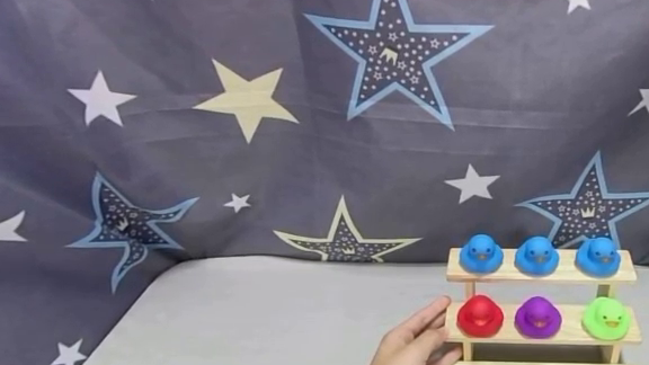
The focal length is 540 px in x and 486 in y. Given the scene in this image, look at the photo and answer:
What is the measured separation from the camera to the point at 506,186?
2.060ft

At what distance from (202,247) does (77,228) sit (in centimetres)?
19.4

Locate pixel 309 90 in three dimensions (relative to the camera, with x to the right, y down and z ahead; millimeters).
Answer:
(-15, -117, 665)

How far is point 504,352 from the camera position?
1.929ft

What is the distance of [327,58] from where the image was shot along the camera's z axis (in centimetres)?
62.0

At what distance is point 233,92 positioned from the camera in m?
0.69

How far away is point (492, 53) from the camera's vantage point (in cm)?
53.9

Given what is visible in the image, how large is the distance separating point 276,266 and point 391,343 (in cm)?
34.4

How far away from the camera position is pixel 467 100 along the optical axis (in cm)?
57.4

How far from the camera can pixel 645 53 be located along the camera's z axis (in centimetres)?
48.8

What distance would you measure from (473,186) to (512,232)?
0.12 m

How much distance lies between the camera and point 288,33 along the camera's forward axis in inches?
25.15

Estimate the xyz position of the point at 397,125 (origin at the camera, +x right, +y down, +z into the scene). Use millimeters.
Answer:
(80, -71, 616)

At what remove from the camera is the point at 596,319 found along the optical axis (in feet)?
1.56

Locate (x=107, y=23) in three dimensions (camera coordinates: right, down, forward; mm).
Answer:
(-213, -180, 661)
